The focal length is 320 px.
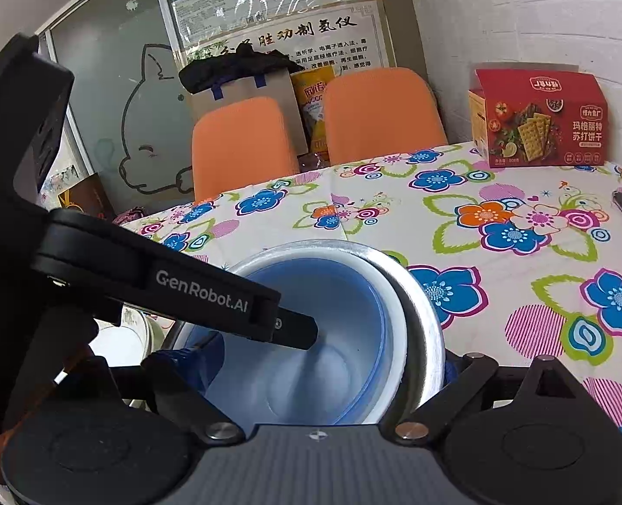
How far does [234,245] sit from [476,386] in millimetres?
391

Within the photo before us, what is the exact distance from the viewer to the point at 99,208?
60.65 inches

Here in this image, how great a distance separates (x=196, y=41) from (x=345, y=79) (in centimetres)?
82.8

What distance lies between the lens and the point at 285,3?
1.116 metres

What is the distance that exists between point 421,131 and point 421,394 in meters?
0.996

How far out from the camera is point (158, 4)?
1092 millimetres

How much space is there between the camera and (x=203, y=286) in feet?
0.308

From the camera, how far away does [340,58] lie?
1.259 m

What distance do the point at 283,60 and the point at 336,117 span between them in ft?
1.367

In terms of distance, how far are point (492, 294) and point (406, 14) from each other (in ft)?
4.667

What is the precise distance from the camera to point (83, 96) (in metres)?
1.339

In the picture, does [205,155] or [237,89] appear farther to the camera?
[237,89]

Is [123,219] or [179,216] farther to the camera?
[123,219]

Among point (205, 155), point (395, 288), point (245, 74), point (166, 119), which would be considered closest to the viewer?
point (395, 288)

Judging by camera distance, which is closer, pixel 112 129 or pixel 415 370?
pixel 415 370

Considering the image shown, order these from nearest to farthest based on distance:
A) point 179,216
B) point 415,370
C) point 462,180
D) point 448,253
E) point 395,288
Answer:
point 415,370 < point 395,288 < point 448,253 < point 462,180 < point 179,216

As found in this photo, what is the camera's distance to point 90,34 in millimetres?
1140

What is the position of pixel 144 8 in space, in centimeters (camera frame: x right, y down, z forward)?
(-83.4, -120.7, 109.7)

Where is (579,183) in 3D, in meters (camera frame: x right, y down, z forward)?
(0.389, -0.104, 0.343)

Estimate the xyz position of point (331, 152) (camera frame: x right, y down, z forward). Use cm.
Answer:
(6.3, -31.2, 97.9)

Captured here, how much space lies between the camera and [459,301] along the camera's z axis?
246mm

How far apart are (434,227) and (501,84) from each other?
271 millimetres

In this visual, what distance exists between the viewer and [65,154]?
1.519 m
